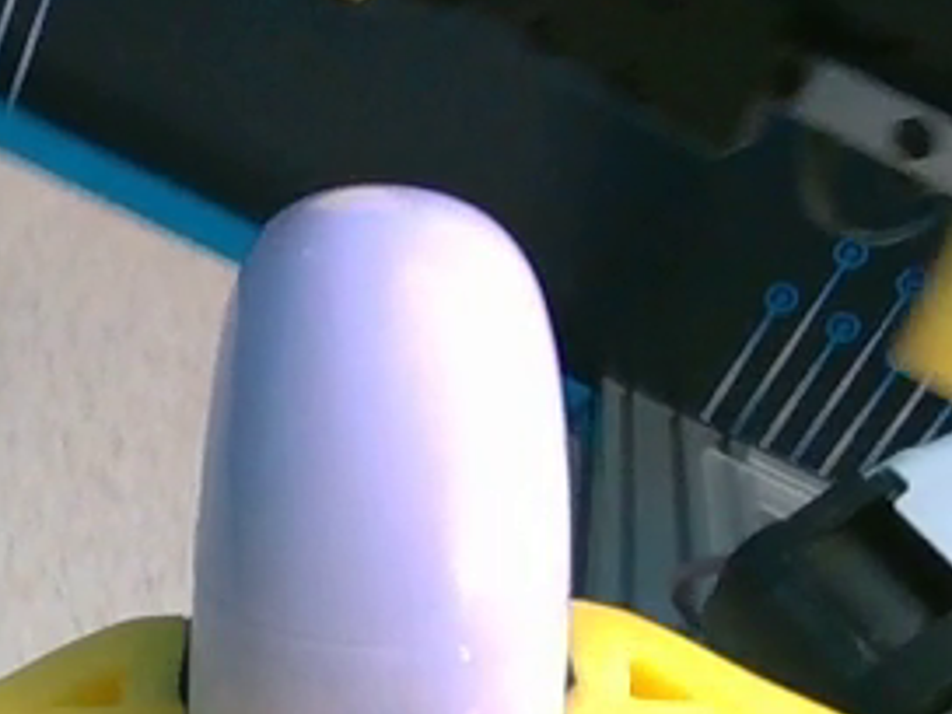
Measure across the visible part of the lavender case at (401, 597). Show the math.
Real size ≈ 1.9 cm
Edges: (195, 589), (569, 605)
Size in the image = √((569 − 195)² + (605 − 589)²) = 374 px
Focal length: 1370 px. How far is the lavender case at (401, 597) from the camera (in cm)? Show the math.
Distance = focal length × real size / size in the image = 1370 × 1.9 / 374 = 7.0 cm
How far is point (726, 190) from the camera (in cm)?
71.3
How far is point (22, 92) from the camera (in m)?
0.770
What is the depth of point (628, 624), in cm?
8.3
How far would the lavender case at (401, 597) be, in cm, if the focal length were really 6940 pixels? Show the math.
Distance = focal length × real size / size in the image = 6940 × 1.9 / 374 = 35.3 cm
